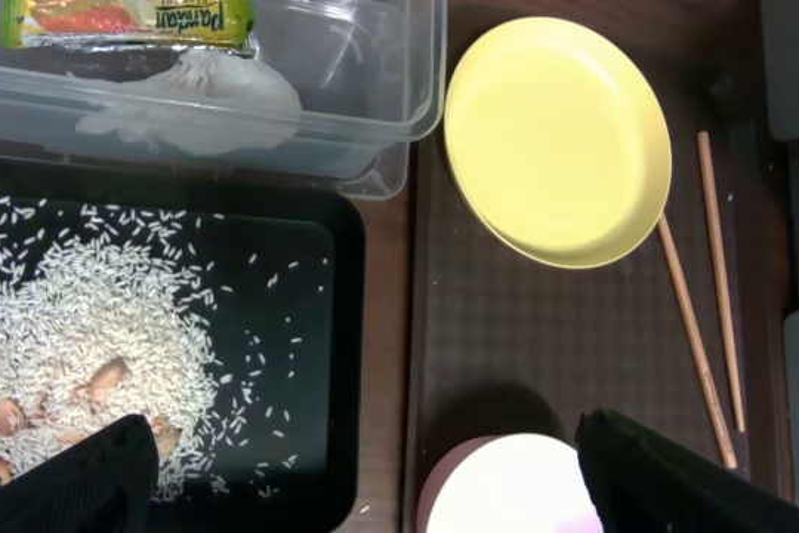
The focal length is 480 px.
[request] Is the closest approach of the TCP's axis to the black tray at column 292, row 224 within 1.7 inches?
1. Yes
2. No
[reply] 2
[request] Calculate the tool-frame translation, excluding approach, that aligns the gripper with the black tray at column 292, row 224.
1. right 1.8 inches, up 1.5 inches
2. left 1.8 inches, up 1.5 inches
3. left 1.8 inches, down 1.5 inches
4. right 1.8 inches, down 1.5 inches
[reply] 3
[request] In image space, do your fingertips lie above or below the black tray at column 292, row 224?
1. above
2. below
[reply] 2
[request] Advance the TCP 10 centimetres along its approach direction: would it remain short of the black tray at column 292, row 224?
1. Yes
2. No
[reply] 1
